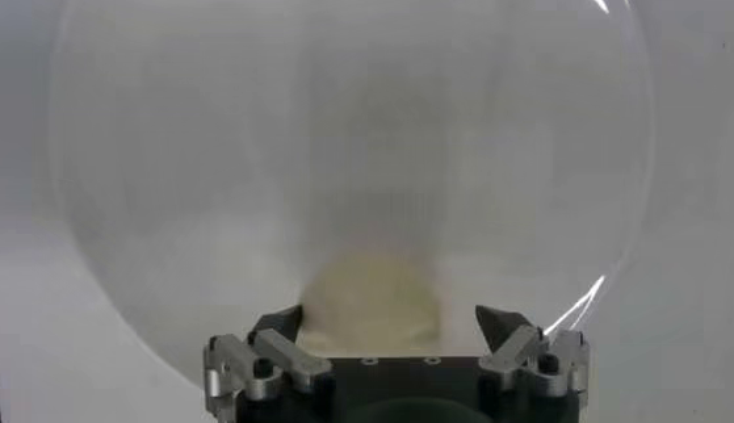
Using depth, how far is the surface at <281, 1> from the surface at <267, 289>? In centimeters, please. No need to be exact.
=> 15 cm
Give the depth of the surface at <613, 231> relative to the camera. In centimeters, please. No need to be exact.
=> 26 cm
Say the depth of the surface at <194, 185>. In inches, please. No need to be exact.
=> 9 in
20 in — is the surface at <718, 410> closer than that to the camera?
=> yes
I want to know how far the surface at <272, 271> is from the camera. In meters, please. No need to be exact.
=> 0.24 m
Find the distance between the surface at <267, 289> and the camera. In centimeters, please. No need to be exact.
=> 24 cm
